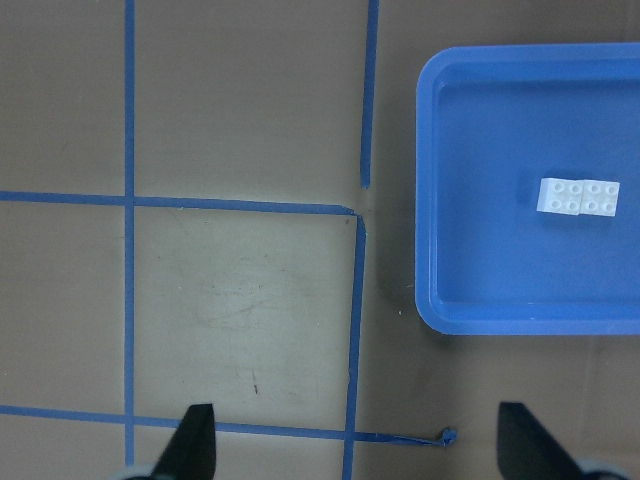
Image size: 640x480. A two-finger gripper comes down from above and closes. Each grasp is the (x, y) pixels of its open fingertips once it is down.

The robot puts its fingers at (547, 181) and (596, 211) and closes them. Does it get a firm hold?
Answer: No

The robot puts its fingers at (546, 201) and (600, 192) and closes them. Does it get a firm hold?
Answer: No

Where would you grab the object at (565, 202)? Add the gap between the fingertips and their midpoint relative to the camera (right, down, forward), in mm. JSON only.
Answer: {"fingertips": [[570, 223], [576, 169]], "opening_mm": 52, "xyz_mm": [244, -44, 450]}

